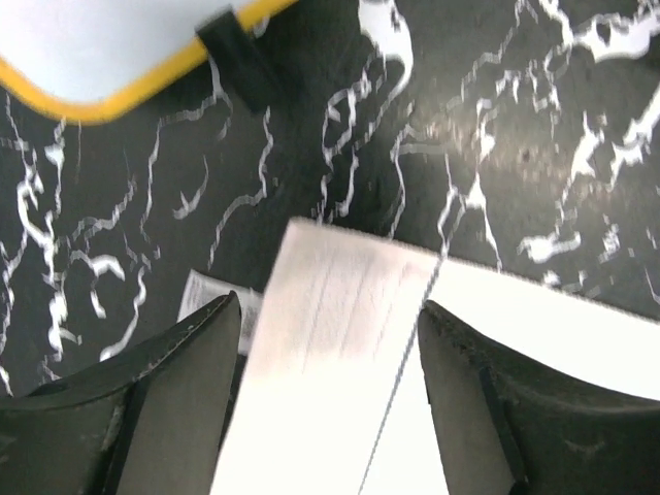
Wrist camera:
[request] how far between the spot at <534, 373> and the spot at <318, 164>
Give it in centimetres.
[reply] 11.6
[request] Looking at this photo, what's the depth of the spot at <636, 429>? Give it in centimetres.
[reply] 4.4
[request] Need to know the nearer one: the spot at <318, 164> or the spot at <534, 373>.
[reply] spot at <534, 373>
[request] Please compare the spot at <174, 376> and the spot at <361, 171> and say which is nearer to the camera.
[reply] spot at <174, 376>
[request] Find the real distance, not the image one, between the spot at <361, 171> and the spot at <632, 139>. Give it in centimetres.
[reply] 10.0
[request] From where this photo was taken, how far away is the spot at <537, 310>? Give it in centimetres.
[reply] 18.3
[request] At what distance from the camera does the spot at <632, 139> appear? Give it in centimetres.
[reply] 16.1
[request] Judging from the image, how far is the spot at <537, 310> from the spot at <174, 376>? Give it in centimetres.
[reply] 14.9
